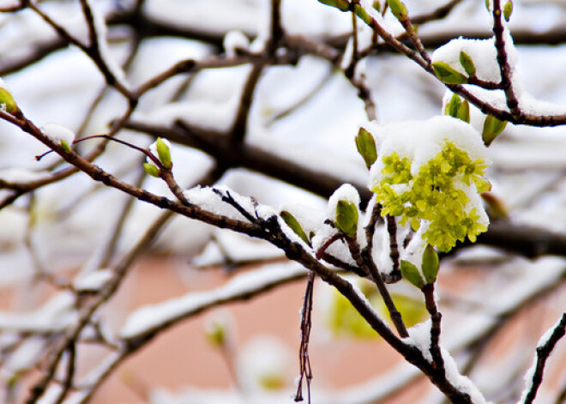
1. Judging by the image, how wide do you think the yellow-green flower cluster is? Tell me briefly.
Probably around 4.0 centimeters.
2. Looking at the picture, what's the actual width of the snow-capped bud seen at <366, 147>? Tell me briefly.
Looks like 0.7 centimeters.
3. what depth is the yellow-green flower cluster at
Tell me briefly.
Somewhere near 29.7 centimeters.
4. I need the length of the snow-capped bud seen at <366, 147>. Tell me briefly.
Estimated 1.5 centimeters.
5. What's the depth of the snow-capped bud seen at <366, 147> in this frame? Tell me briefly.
Roughly 31.9 centimeters from the viewpoint.
